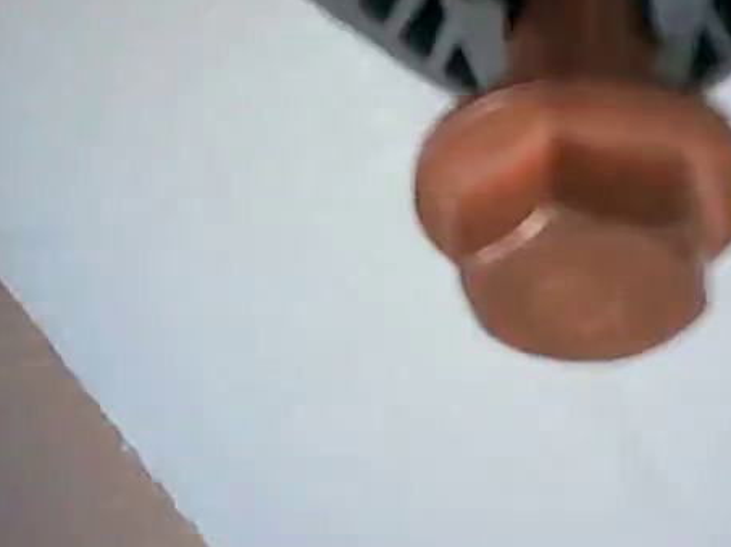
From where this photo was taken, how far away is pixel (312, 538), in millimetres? 222 mm
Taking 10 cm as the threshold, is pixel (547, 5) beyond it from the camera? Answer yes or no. No
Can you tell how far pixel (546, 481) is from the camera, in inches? 10.0 in
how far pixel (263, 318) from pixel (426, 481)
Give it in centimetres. 7.5 cm
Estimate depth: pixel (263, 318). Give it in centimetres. 24.5 cm
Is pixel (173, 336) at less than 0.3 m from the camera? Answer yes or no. Yes
